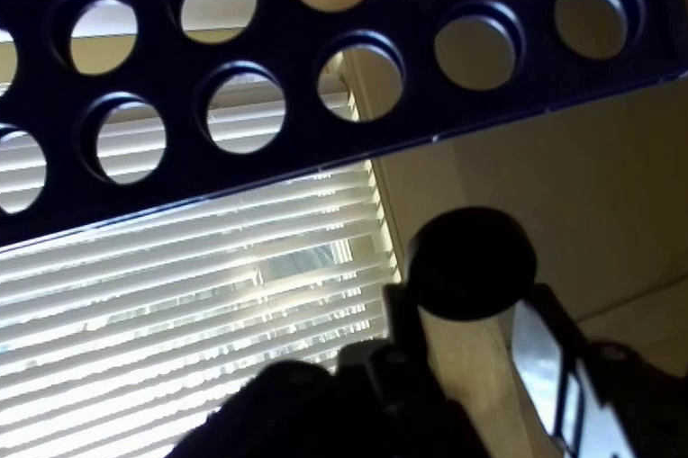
A grasp on the dark disc requires a jaw opening of about 3 cm.
The dark disc lies at roughly 17 cm from the camera.
